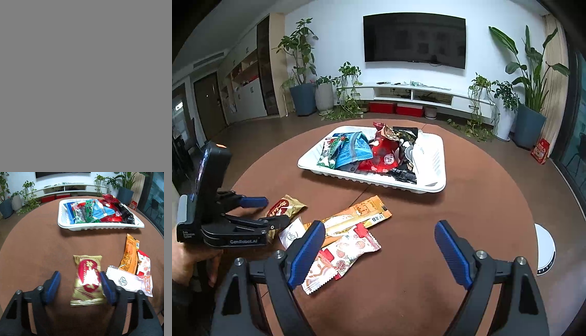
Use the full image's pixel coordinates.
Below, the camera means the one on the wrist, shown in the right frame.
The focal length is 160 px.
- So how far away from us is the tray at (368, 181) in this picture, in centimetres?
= 26.4
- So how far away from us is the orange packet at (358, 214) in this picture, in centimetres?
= 22.0
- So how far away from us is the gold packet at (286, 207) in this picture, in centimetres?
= 21.3
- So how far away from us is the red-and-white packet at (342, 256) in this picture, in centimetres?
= 17.1
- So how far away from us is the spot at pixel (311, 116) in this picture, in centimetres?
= 232.9
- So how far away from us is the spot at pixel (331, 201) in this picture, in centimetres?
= 25.3
